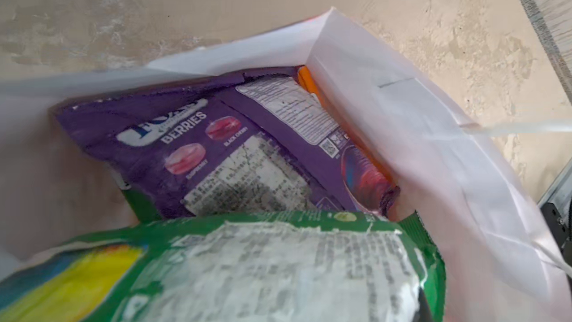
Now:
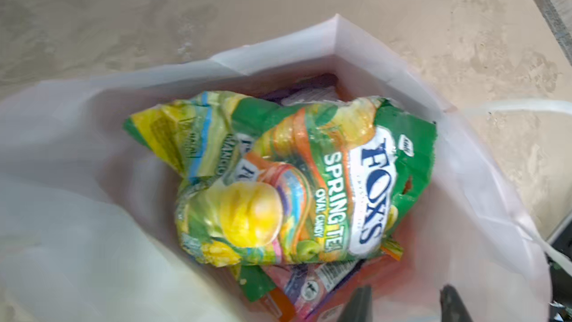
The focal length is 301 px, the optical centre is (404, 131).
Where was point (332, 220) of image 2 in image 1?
moved
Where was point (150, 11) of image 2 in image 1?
out of view
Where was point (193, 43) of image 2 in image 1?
[123, 20]
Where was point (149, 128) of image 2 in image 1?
moved
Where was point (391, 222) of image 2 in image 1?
moved
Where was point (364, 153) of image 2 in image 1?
moved
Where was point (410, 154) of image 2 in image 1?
moved
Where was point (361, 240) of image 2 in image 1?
moved
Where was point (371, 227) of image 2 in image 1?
moved
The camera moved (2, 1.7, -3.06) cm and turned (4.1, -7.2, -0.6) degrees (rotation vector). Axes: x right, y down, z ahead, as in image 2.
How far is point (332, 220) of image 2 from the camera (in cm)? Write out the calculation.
In image 1: it moved, so can't triangulate
Depth ≈ 17.6 cm
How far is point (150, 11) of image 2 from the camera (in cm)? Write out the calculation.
In image 1: out of view, so can't triangulate
Depth ≈ 35.2 cm
